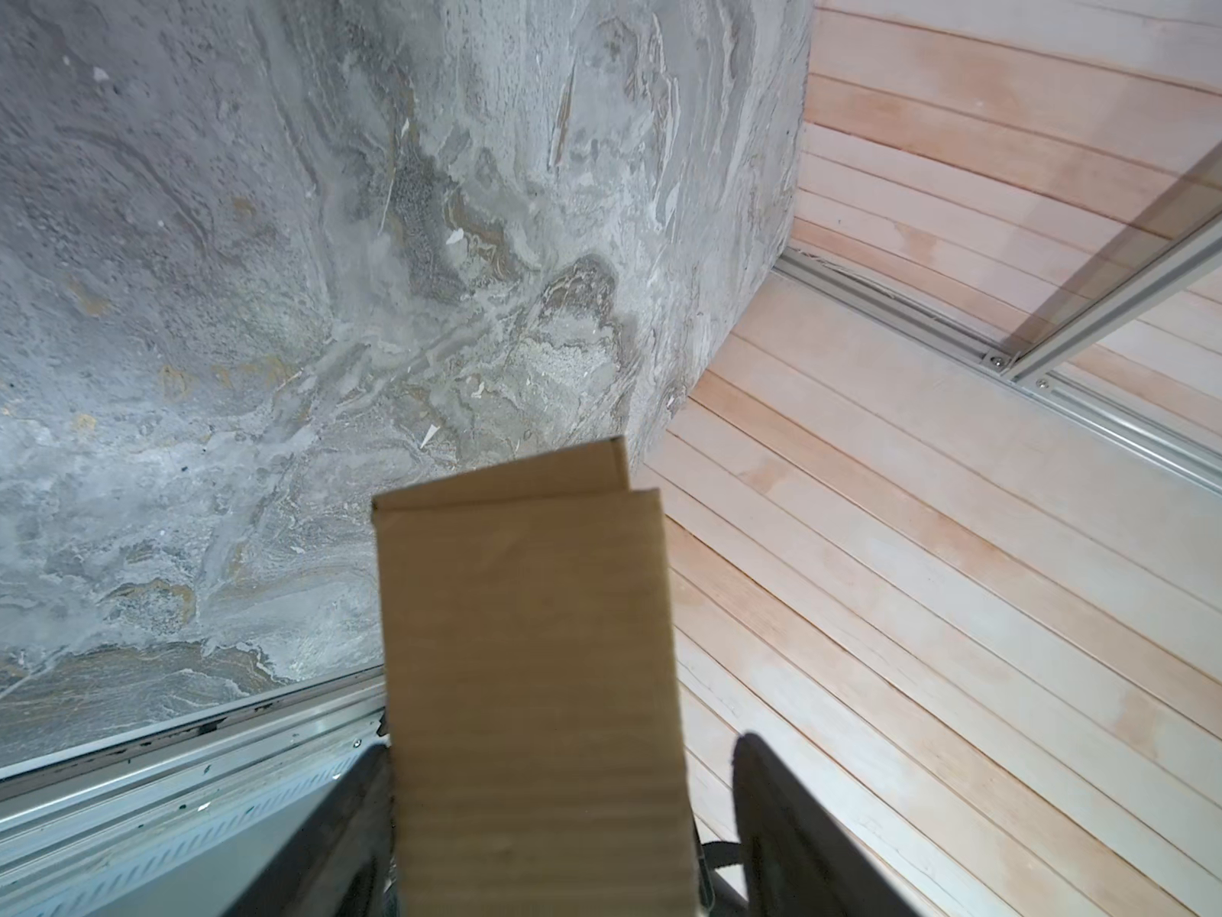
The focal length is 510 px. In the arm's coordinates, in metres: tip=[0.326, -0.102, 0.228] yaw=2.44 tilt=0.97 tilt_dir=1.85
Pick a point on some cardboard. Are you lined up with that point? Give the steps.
Cardboard: at (525, 597)
Going straight down, the gripper lands at: (559, 770)
Error right in the image ≈ 0.013 m (measured in the arm's xy plane; from this camera angle, the point appears left of the landing spot)
Error up in the image ≈ 0.022 m
Image right, in the arm's axes = (cos(yaw), sin(yaw)) = (cos(2.44), sin(2.44)) = (-0.764, 0.645)
Image up, in the arm's axes = (-sin(yaw), cos(yaw)) = (-0.645, -0.764)
Move = error right · image right + error up · image up = 0.013 · (-0.764, 0.645) + 0.022 · (-0.645, -0.764) = (-0.024, -0.008) m
Goal = tip + move = (0.326, -0.102) + (-0.024, -0.008) = (0.302, -0.110) m
Distance to move = √((-0.024)² + (-0.008)²) = 0.025 m
Lined up (within 0.02 m)? 0.025 ≥ 0.02, so no
